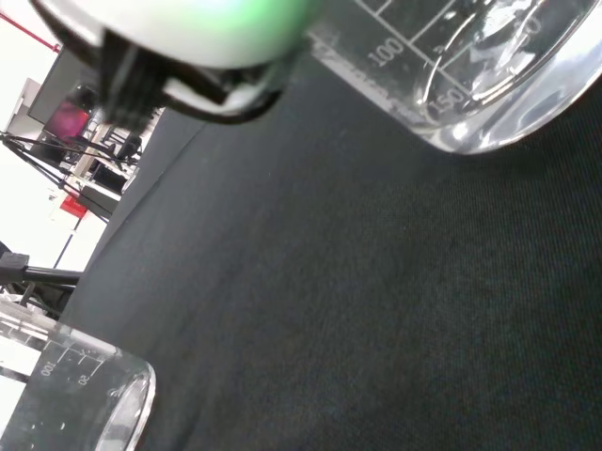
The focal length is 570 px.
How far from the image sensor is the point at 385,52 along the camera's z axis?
114 mm

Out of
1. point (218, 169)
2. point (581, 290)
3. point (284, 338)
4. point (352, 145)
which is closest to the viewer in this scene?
point (581, 290)

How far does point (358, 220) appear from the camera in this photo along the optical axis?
171mm

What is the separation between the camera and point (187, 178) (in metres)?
0.441

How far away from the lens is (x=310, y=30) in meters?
0.111

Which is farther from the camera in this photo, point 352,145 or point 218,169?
point 218,169

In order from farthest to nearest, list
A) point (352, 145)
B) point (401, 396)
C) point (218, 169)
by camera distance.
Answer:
point (218, 169) > point (352, 145) > point (401, 396)

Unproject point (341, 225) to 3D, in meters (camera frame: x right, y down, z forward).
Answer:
(0.012, 0.000, 0.180)

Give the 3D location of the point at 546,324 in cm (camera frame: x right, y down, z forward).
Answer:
(4.0, 1.6, 9.6)

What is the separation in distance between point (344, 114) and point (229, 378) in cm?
11.0

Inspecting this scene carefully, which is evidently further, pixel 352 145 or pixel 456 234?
pixel 352 145

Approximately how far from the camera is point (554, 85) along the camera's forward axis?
112 mm

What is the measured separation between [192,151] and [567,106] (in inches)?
15.69

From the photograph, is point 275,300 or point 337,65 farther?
point 275,300

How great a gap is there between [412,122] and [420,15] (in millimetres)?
27

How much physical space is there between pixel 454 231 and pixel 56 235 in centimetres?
414.3

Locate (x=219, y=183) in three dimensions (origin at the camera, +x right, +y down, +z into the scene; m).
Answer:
(-0.051, -0.026, 0.346)

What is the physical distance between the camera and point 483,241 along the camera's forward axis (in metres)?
0.120

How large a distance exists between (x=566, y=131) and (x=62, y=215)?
412.6 centimetres

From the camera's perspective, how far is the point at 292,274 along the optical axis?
0.626 feet

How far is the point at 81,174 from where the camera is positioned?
3.892 meters

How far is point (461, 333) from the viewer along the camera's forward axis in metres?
0.112

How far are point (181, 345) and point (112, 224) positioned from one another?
484 millimetres
